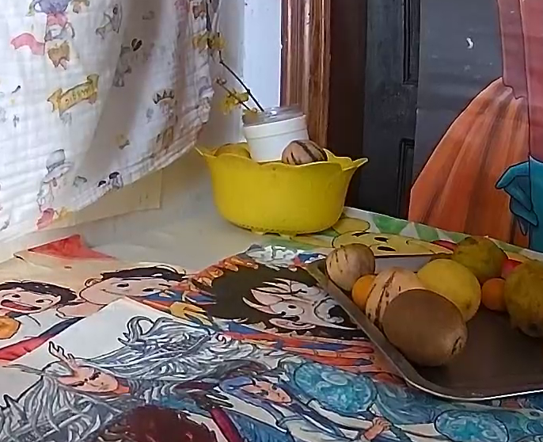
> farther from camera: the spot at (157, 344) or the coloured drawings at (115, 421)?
the spot at (157, 344)
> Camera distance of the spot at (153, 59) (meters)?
0.659 m
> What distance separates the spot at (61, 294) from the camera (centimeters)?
47.5 cm
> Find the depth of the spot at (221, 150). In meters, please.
0.757 m
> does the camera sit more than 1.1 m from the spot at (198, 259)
no
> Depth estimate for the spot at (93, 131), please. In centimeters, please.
56.2 cm
